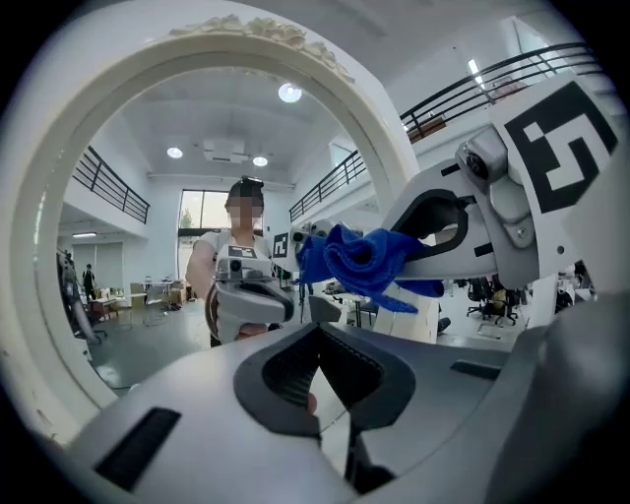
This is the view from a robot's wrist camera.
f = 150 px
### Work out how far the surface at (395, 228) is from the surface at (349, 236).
Measured in 3D, the distance from the surface at (395, 228) to the surface at (349, 236) is 0.047 m.

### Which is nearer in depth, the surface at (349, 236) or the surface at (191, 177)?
Between the surface at (349, 236) and the surface at (191, 177), the lens is nearest to the surface at (349, 236).

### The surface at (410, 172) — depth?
The distance between the lens and the surface at (410, 172) is 0.207 m.

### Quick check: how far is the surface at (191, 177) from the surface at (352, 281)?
Taking depth into account, the surface at (191, 177) and the surface at (352, 281) are 7.549 m apart.

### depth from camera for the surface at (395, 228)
Looking through the camera, the surface at (395, 228) is about 0.125 m away.

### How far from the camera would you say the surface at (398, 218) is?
In camera coordinates, the surface at (398, 218) has a depth of 0.123 m.

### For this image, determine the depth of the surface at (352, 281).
The distance from the camera to the surface at (352, 281) comes out to 0.105 m.

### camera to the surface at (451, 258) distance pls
The camera depth at the surface at (451, 258) is 0.085 m.

